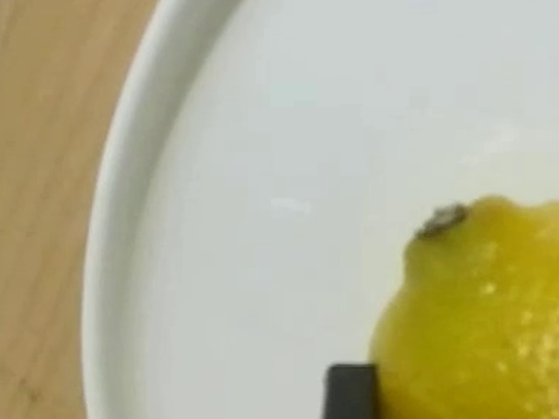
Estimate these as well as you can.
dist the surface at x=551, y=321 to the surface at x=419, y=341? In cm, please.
2
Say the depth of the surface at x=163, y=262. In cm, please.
18
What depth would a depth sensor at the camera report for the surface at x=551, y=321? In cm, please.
13
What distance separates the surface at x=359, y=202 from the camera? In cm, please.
18
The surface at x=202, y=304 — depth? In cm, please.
19
